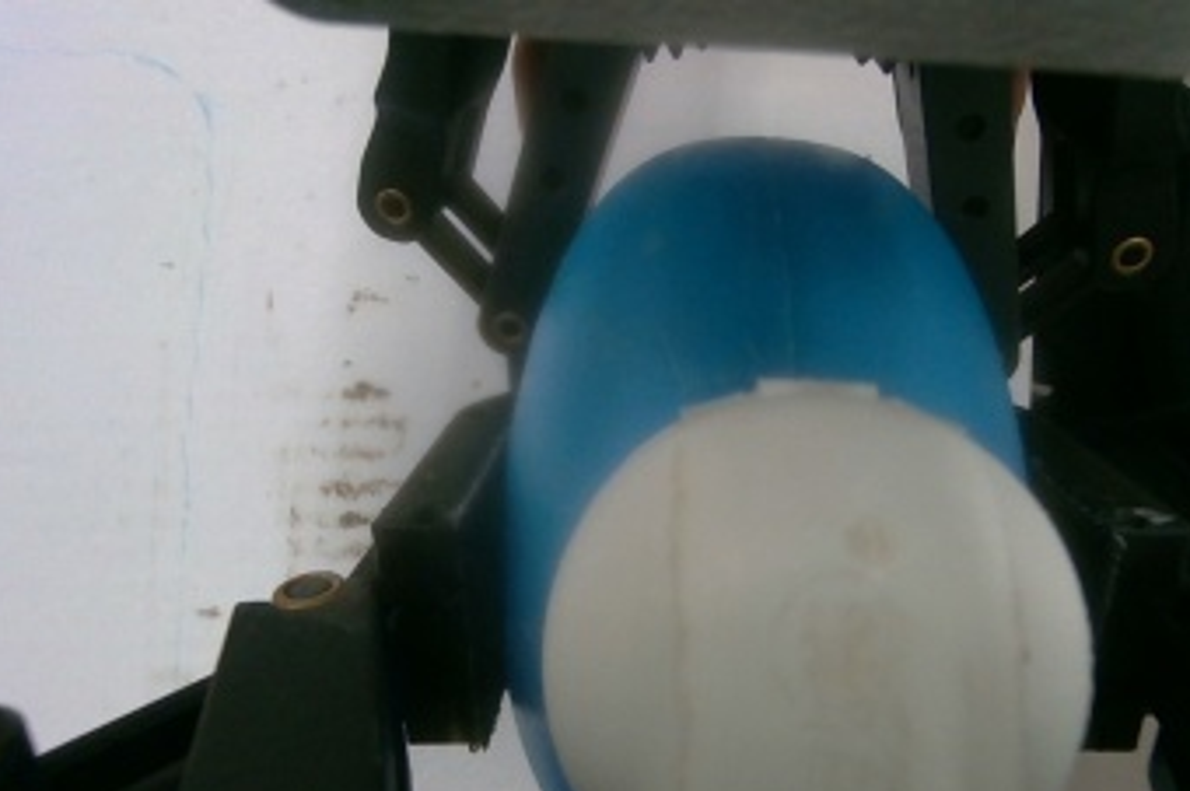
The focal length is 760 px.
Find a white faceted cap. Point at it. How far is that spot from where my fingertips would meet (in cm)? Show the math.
Where the fingertips would meet: at (733, 471), depth ≈ 11.4 cm
White faceted cap: at (820, 638), depth ≈ 5.1 cm
Ahead = object depth − fingertip depth = 5.1 − 11.4 = -6.3 cm
Right of the fingertips ≈ 0.1 cm
Down from the fingertips ≈ 0.7 cm
Total distance = √(ahead² + right² + down²) = √((-6.3)² + 0.1² + 0.7²) = 6.3 cm
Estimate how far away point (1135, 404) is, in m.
0.400
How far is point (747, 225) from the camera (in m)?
0.071
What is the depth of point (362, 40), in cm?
27.4
